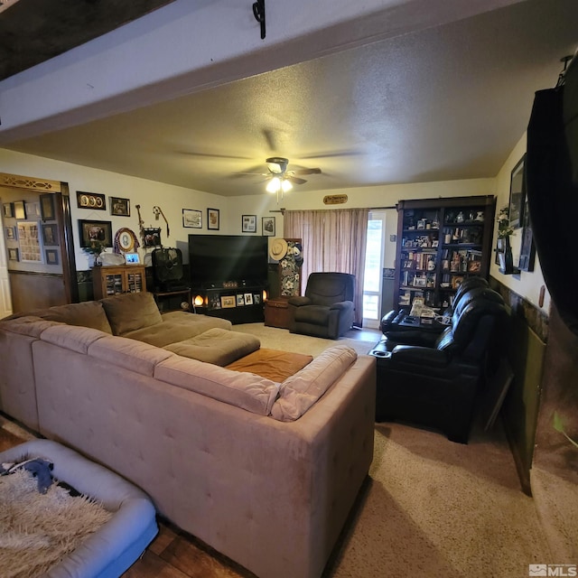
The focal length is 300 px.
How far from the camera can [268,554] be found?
3.98 feet

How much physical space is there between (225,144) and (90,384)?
226 centimetres

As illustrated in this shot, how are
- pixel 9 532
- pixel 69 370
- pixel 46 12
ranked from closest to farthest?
pixel 46 12
pixel 9 532
pixel 69 370

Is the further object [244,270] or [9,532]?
[244,270]

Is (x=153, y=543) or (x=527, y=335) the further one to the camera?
(x=527, y=335)

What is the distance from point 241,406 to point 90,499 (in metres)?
1.10

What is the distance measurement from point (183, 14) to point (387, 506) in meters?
2.48

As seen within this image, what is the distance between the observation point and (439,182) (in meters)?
4.55

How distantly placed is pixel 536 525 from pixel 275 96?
2850 millimetres

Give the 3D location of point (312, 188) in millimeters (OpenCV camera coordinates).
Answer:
(406, -1710, 5168)

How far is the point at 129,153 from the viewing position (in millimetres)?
3260

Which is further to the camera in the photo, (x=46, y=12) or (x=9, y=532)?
(x=9, y=532)

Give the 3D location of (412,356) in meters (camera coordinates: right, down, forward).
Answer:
(0.95, 0.52, 2.35)

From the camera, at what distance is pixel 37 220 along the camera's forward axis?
448cm

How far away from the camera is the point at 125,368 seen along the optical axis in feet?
5.13

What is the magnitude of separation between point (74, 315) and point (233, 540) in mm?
2579

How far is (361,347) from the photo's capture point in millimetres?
4316

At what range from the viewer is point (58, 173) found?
12.0ft

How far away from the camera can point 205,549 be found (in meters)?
1.44

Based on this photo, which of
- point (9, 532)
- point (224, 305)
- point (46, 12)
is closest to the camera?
point (46, 12)

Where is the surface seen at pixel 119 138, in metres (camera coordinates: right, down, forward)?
(-1.54, -1.36, 2.76)

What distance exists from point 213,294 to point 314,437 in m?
4.40

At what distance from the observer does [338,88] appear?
72.8 inches
